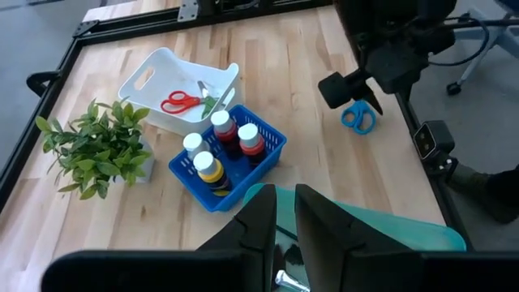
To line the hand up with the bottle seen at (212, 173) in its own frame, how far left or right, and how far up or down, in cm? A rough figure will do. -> The sideways and vertical offset from the gripper's axis to the bottle seen at (212, 173) is 8 cm to the left and 10 cm down.
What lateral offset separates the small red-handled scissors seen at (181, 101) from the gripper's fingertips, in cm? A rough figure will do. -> Roughly 17 cm to the left.
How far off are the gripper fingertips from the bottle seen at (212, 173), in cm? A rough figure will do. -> It's 25 cm.
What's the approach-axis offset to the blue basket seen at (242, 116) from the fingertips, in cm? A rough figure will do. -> About 34 cm along the axis.
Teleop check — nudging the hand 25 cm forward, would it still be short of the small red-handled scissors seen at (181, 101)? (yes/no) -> Yes
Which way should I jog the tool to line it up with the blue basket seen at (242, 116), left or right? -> I'm going with left.
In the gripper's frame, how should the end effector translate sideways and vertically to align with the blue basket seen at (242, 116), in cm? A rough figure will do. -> The gripper should go 4 cm to the left and 4 cm down.
